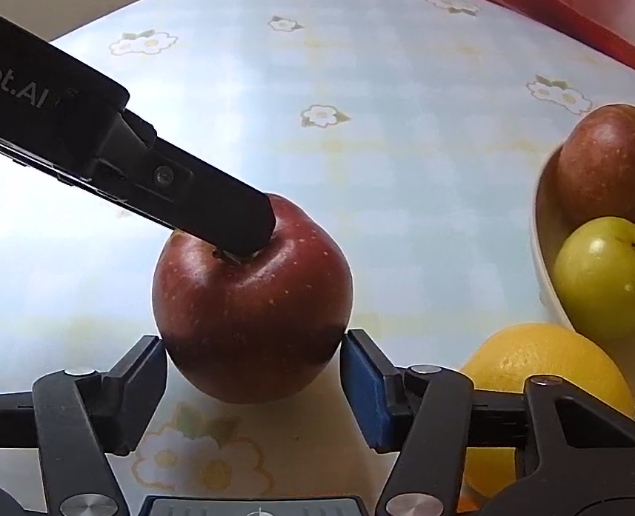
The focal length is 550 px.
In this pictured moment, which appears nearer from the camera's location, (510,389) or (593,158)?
(510,389)

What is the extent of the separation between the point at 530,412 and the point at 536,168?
227 millimetres

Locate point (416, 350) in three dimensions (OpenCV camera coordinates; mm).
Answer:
(37, 35, 204)

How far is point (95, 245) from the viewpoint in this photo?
0.727 feet

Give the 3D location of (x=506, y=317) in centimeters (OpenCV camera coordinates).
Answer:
(7.7, 2.5, 21.6)

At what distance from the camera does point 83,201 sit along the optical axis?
0.237 metres

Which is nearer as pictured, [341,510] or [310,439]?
[341,510]

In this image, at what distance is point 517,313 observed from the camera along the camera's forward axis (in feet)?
0.714

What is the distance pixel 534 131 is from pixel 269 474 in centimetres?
24.5

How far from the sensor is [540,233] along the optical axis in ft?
0.711

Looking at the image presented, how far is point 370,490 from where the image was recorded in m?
0.167

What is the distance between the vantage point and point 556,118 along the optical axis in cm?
31.7

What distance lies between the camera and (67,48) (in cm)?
33.2

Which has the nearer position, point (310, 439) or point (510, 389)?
point (510, 389)

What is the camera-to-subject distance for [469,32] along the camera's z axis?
37.9 cm

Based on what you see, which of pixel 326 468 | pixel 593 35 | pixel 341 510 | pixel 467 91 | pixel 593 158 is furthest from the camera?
pixel 593 35

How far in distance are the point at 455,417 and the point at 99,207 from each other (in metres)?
0.200

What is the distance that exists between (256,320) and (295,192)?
5.52 inches

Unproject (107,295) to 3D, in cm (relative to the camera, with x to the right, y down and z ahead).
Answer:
(-8.1, 1.6, 20.6)

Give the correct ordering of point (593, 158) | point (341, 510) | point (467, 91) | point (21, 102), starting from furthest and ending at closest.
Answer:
point (467, 91), point (593, 158), point (21, 102), point (341, 510)

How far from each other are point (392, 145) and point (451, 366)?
0.129m

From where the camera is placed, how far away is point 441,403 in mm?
88
